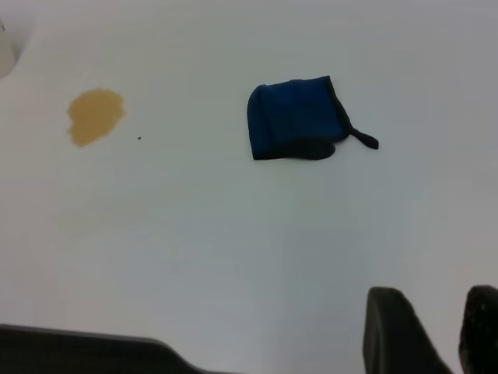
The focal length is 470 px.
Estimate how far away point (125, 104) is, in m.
0.63
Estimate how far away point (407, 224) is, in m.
0.53
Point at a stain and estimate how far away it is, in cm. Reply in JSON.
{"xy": [95, 115], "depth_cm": 61.8}
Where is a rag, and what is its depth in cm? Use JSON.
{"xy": [297, 120], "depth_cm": 59.7}
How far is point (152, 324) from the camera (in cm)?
47.2
